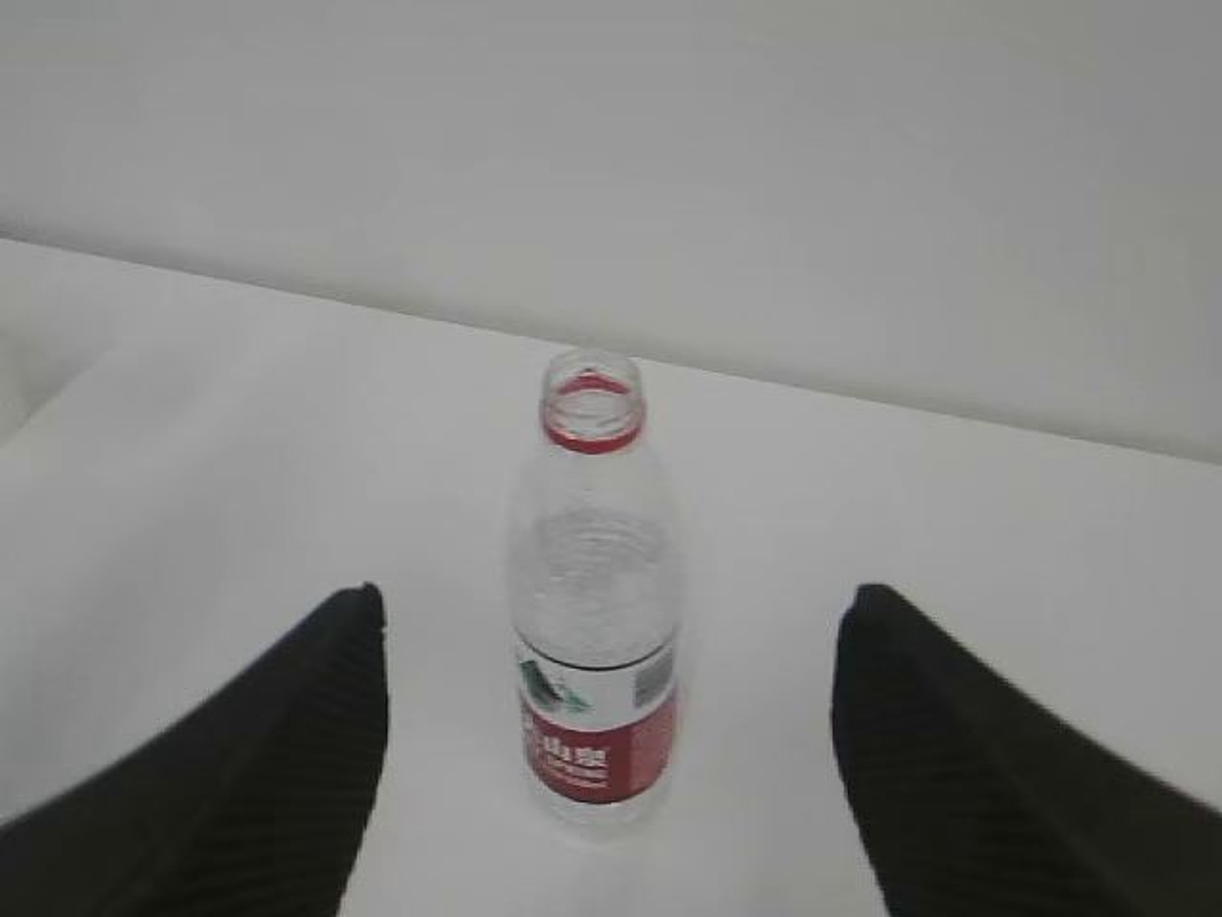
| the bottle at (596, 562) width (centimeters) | 5.9 |
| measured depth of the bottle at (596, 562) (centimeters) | 29.6 |
